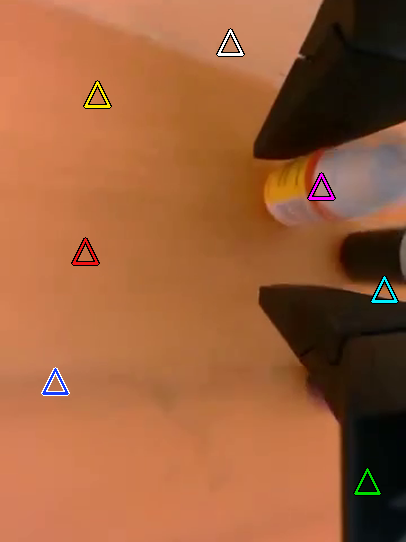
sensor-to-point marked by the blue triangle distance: 0.088 m
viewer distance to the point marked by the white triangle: 0.103 m
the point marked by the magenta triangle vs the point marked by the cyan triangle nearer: the point marked by the magenta triangle
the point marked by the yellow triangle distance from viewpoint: 0.090 m
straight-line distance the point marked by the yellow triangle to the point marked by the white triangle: 0.043 m
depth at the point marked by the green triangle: 0.036 m
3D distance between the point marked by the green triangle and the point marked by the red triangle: 0.075 m
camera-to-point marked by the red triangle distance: 0.090 m
